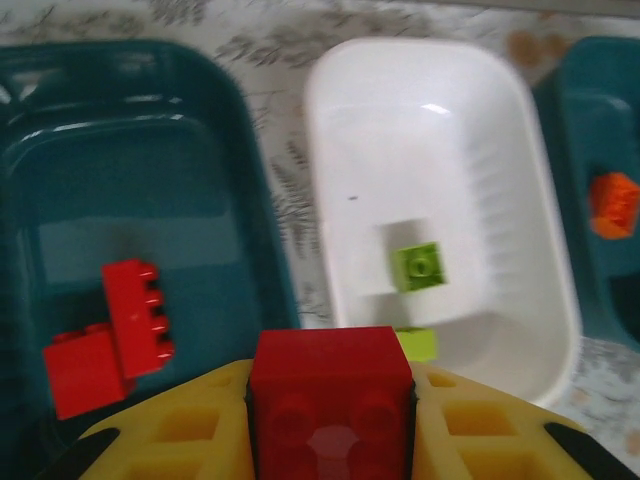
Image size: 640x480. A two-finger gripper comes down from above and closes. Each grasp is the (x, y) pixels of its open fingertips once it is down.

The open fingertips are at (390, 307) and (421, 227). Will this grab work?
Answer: Yes

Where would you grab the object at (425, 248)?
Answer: [[398, 232], [426, 303]]

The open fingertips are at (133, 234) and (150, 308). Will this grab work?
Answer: No

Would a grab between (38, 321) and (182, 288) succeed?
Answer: Yes

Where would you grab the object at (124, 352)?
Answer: [[94, 260], [139, 403]]

